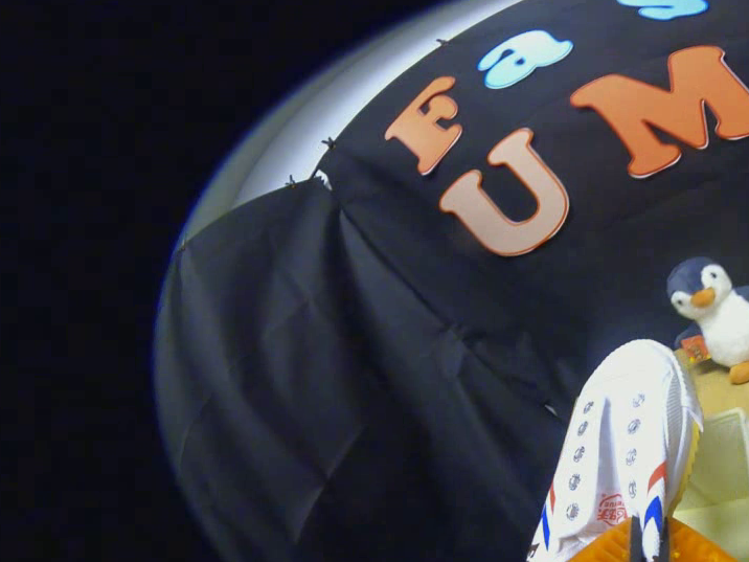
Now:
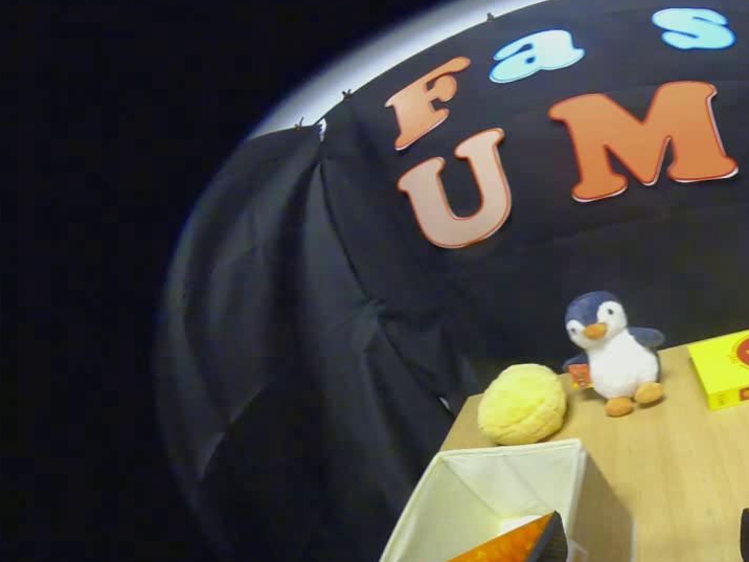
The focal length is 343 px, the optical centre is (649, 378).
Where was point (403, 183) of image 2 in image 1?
[445, 204]
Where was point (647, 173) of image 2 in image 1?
[696, 137]
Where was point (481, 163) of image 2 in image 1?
[522, 165]
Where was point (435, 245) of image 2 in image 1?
[502, 255]
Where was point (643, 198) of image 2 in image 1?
[701, 162]
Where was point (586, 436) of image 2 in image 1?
[720, 410]
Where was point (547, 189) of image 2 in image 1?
[599, 174]
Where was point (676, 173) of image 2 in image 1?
[725, 132]
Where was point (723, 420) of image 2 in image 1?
out of view
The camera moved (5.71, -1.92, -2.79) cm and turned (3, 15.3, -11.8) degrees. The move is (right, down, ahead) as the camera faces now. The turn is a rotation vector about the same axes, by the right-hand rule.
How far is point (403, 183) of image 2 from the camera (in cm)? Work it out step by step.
In image 1: (445, 204)
Lens distortion: too large to triangulate
Estimated depth: about 56.8 cm
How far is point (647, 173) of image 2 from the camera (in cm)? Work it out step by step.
In image 1: (696, 137)
Lens distortion: too large to triangulate
Estimated depth: about 59.8 cm
